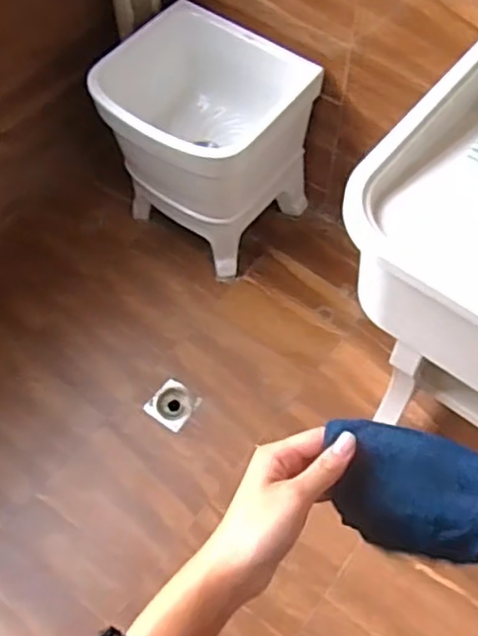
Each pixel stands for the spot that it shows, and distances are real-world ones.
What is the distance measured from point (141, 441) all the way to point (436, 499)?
1.159 meters

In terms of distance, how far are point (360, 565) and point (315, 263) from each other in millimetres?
734

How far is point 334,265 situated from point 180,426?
0.562 metres

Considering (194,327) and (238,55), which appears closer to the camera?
(238,55)

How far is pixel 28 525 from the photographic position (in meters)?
1.447

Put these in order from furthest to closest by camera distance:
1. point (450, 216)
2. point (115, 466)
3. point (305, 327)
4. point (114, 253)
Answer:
point (114, 253)
point (305, 327)
point (115, 466)
point (450, 216)

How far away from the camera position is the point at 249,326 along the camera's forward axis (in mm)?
1702

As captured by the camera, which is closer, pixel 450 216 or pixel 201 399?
pixel 450 216

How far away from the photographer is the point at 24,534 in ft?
4.718

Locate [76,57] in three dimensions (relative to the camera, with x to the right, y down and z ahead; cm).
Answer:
(-42.1, -67.6, 172.9)

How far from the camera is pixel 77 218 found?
1858mm

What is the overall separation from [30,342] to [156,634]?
1437mm

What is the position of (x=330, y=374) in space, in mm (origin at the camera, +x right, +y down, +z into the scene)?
(217, 134, 1581)

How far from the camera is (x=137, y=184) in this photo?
5.645 feet

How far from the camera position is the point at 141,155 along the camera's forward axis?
5.129 feet

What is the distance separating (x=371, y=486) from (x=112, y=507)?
111.5 cm

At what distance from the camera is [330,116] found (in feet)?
5.179

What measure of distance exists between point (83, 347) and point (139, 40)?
0.743m

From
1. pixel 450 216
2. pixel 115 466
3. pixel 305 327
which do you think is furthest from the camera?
pixel 305 327

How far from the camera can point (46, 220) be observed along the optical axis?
186.7 cm

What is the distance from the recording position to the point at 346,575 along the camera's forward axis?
137.8 cm

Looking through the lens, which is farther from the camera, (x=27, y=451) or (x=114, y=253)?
(x=114, y=253)

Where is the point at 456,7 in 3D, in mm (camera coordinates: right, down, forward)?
(390, -557, 1151)
